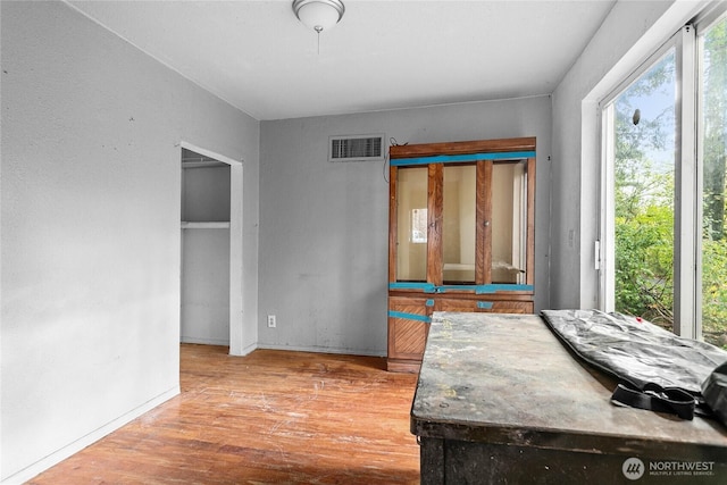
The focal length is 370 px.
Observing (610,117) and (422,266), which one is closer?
(610,117)

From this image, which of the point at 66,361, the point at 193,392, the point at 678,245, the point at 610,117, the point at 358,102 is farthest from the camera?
the point at 358,102

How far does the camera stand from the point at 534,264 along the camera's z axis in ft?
10.7

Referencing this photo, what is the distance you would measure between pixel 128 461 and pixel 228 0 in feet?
8.42

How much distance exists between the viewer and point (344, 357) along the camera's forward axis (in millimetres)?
3814

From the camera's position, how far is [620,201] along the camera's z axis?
2314mm

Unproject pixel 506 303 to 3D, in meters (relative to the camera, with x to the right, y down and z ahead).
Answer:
(1.21, 0.52, 3.17)

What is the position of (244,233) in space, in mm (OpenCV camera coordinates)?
(-1236, -95, 3885)

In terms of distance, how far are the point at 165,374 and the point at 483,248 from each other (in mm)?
2714

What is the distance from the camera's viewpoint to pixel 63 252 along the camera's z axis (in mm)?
2029

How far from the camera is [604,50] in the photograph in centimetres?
221

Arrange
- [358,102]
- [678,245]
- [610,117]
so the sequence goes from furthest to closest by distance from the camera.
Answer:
[358,102] > [610,117] > [678,245]

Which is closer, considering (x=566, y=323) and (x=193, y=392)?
(x=566, y=323)

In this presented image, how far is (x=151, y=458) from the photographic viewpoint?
2041 millimetres

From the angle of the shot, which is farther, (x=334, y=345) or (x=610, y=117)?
(x=334, y=345)

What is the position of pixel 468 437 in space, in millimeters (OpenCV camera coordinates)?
(231, 430, 820)

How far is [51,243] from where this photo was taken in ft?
6.45

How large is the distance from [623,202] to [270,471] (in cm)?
253

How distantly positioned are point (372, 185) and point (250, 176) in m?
1.31

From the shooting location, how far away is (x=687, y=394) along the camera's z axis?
879mm

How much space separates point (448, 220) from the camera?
332 cm

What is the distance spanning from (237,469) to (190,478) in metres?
0.23

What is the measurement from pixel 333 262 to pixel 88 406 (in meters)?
2.31
